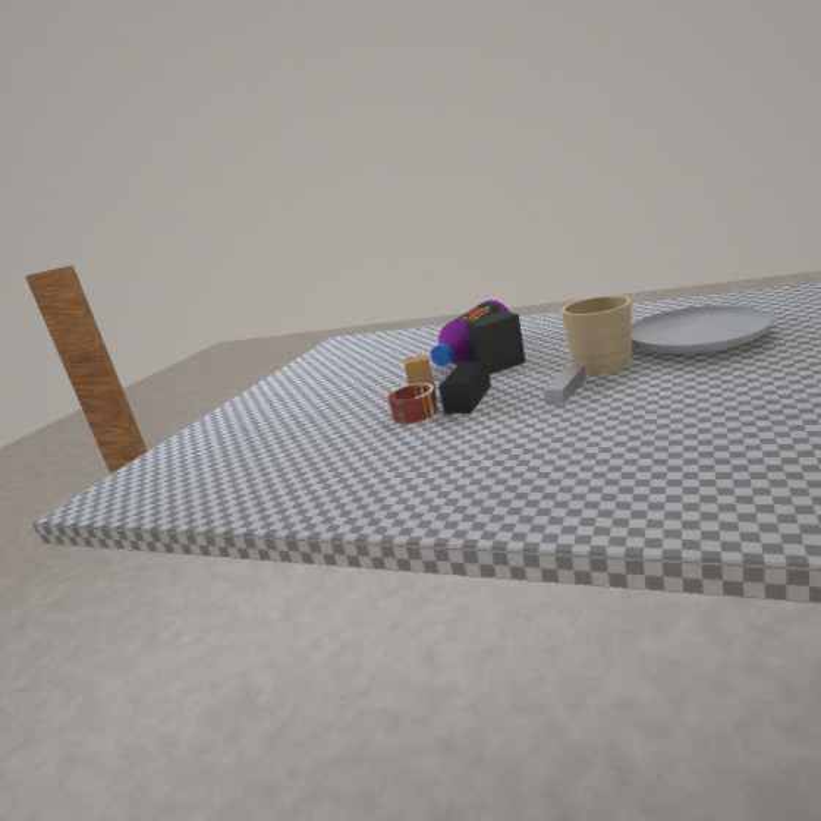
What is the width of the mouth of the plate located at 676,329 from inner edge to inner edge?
Around 0.169 m.
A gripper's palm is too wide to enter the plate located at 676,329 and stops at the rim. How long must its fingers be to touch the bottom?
Around 0.019 m.
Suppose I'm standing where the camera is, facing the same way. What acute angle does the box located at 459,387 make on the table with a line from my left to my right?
Around 67 deg.
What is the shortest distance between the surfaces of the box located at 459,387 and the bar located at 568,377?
Around 0.085 m.
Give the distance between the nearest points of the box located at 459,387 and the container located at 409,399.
Around 0.012 m.
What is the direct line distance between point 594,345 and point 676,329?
Around 0.185 m.
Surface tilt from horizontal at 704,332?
Around 0 deg.
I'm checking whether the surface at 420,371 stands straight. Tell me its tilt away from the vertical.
Around 0 deg.
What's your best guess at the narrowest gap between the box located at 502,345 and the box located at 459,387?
Around 0.047 m.
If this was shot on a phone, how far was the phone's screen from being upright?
Around 20 deg.
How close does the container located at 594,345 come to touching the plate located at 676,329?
Around 0.009 m.
